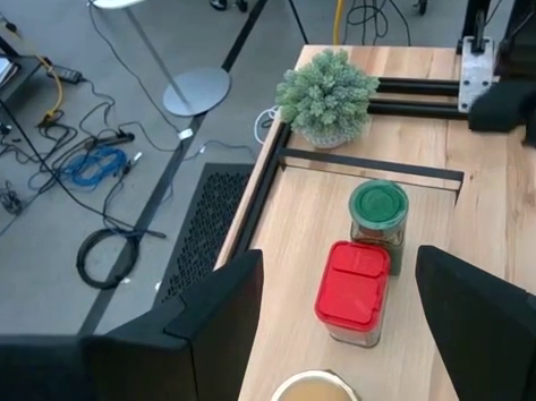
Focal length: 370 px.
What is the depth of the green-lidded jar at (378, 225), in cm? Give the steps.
Physical size ~ 3.9 cm
Edge pixels: (353, 223), (404, 229)
Size in pixels = sqrt((404 - 353)**2 + (229 - 223)**2) = 51 px
Distance = focal length * physical size / size in pixels = 370 * 3.9 / 51 = 28.3 cm
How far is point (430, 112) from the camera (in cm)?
62.4
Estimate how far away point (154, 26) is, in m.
2.51
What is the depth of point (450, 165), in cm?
57.8
